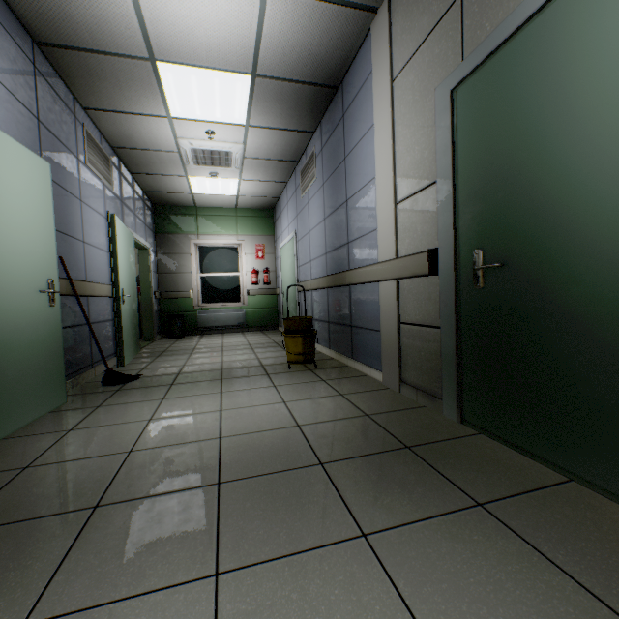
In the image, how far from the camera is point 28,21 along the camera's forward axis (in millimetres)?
2635

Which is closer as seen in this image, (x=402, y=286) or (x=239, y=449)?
(x=239, y=449)

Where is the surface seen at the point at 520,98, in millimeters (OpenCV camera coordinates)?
(1018, -1018, 1491)

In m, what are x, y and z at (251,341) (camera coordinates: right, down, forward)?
(-1.17, 0.66, 6.28)

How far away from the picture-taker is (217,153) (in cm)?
499

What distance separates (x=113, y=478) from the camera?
1523 millimetres

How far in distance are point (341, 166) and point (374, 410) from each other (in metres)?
2.83

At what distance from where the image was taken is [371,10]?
267 cm

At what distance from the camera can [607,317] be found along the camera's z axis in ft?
3.92

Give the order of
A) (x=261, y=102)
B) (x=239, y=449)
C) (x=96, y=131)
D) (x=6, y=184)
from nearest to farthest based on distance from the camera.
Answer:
(x=239, y=449)
(x=6, y=184)
(x=261, y=102)
(x=96, y=131)

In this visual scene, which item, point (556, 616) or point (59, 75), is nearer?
point (556, 616)

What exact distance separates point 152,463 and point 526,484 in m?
1.81

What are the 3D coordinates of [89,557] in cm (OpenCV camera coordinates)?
(-74, 84, 105)

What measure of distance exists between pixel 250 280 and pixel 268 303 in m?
0.80

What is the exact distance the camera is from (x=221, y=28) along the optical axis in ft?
9.11

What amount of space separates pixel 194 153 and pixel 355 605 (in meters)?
5.64

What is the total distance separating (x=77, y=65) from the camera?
3.13 meters

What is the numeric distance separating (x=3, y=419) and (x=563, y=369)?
3.17 meters

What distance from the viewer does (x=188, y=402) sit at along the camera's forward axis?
2.62m

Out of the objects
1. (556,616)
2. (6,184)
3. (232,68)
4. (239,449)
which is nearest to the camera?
(556,616)

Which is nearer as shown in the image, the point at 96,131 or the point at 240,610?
the point at 240,610

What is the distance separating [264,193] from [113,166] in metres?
3.10

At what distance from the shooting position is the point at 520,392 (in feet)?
5.15
